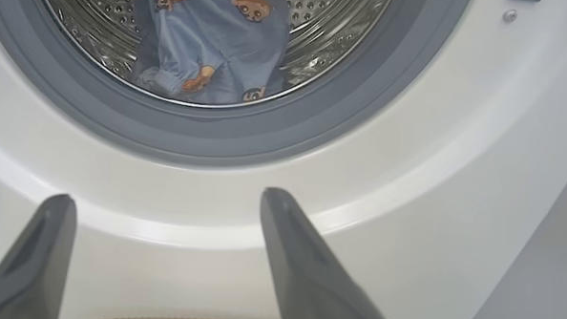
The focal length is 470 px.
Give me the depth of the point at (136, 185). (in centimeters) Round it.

Approx. 40cm.

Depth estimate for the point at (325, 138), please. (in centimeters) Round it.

Approx. 40cm.

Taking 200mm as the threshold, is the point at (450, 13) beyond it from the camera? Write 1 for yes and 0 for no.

1

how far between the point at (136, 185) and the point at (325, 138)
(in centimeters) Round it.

Approx. 16cm.

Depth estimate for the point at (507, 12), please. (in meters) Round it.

Approx. 0.35m.

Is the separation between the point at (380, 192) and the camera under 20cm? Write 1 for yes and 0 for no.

0

